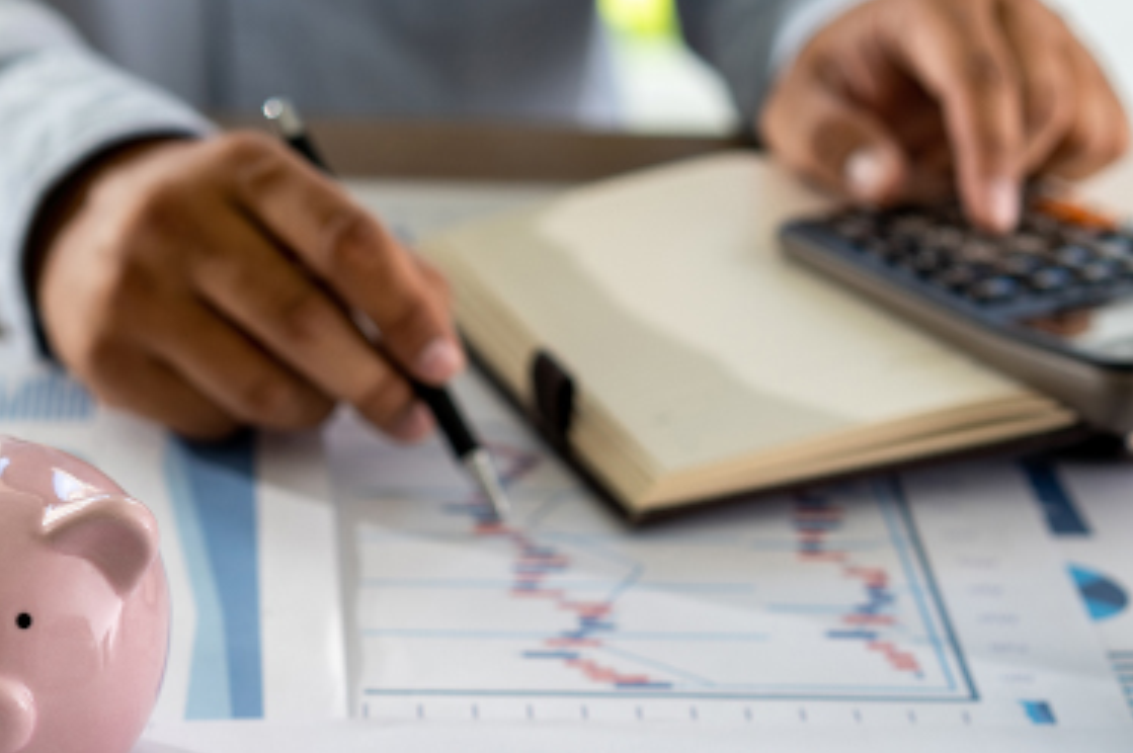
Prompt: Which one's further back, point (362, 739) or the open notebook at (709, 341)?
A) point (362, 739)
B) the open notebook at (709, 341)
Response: B) the open notebook at (709, 341)

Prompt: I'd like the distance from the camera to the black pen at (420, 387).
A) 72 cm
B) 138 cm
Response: A) 72 cm

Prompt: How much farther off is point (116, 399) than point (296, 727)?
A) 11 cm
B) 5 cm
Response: A) 11 cm

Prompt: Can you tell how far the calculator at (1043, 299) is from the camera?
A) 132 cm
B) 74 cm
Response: B) 74 cm

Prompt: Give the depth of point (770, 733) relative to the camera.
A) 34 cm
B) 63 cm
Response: B) 63 cm

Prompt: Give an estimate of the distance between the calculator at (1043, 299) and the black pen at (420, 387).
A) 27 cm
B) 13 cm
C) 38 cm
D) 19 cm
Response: D) 19 cm

